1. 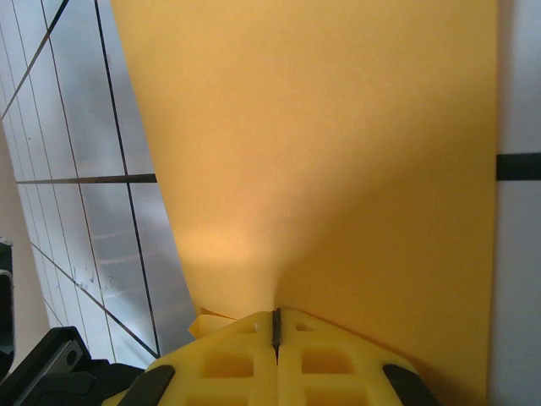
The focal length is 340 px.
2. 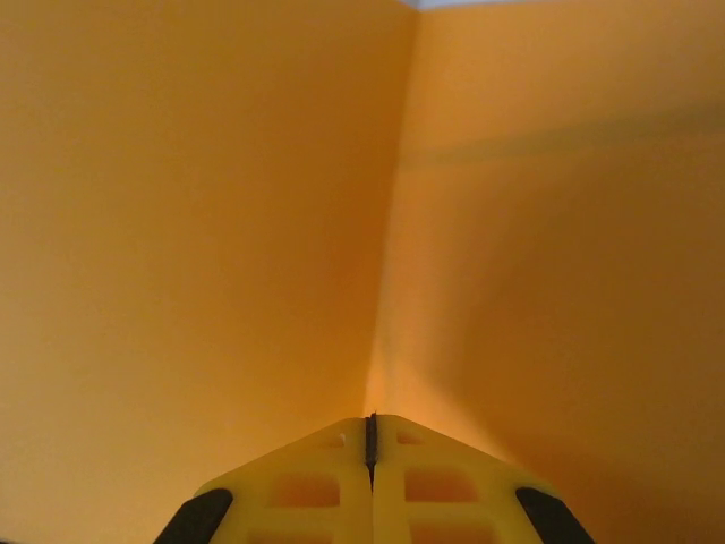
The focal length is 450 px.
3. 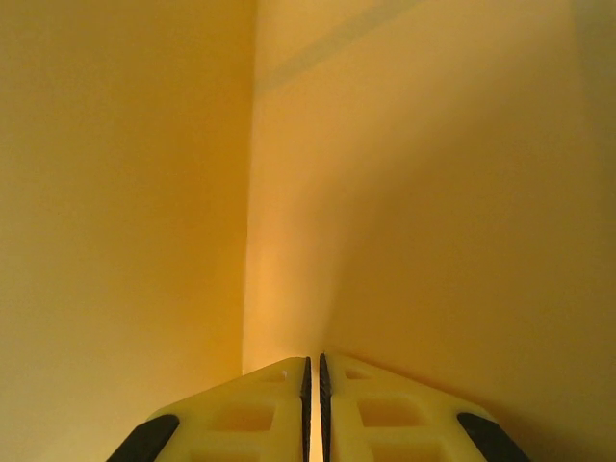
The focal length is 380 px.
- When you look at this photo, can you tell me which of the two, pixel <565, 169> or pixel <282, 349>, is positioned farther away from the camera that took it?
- Pixel <282, 349>
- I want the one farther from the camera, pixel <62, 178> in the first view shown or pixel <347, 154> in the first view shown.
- Pixel <62, 178> in the first view shown
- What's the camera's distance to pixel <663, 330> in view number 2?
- 6.9 cm
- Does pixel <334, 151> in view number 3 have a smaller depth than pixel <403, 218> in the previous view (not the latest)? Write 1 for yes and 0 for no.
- 1
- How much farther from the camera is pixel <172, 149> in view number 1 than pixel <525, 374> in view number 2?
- 2.9 cm
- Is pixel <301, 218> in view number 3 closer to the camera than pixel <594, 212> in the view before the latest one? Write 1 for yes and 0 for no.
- 0
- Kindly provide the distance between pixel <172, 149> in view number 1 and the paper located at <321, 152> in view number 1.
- 6.4 cm
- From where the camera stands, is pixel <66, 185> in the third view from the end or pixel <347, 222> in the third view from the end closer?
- Pixel <347, 222> in the third view from the end
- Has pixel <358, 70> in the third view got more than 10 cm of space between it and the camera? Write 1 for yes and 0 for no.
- 0
